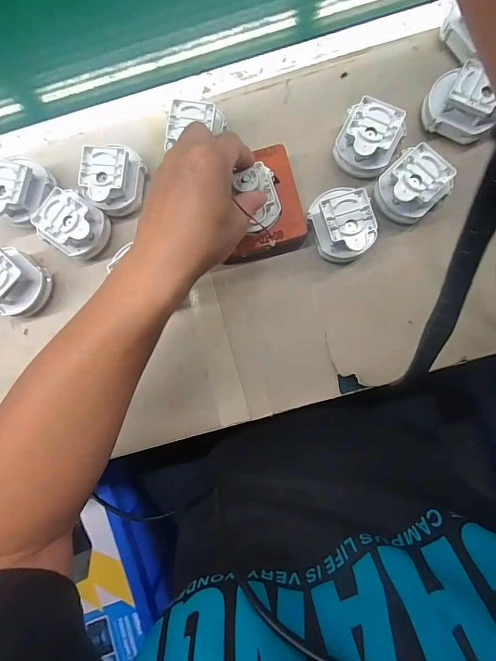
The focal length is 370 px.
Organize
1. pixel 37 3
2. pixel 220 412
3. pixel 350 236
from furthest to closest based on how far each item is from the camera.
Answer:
pixel 37 3
pixel 220 412
pixel 350 236

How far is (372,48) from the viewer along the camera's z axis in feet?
1.312

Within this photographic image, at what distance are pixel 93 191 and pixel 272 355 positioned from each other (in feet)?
0.794

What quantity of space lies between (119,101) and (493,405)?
0.926 metres

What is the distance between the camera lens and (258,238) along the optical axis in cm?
37.6

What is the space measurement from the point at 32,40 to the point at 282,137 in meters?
0.908

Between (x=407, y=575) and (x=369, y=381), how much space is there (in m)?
0.194

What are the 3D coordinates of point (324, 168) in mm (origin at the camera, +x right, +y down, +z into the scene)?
(82, -177, 403)

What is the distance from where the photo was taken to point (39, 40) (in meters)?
0.898

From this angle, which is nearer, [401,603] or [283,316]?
[401,603]

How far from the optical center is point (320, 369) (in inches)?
15.16

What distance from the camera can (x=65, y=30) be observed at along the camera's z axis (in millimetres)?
907

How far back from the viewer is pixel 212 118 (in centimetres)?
36.4

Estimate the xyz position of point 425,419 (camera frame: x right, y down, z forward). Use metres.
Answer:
(0.221, 0.110, 0.474)

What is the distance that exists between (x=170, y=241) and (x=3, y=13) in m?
1.017

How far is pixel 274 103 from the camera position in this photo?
0.404m

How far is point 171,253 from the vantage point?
0.823 ft

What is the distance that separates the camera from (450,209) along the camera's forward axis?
0.372 meters

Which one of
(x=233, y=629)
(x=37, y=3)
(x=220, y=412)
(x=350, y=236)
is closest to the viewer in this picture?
(x=233, y=629)

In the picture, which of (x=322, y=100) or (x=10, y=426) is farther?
(x=322, y=100)

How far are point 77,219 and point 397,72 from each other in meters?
0.364

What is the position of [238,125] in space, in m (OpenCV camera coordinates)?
(-0.010, -0.223, 0.401)

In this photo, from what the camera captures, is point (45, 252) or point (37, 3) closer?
point (45, 252)
